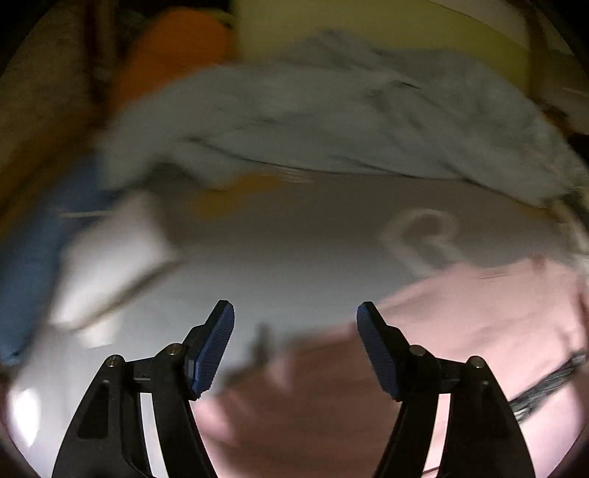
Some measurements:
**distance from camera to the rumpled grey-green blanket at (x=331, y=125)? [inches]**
14.1 in

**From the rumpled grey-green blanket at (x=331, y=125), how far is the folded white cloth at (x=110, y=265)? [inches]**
15.3 in

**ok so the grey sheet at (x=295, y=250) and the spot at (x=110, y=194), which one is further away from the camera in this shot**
the spot at (x=110, y=194)

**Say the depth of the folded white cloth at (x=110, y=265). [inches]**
6.5 in

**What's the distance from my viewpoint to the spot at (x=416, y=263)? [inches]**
8.2 in

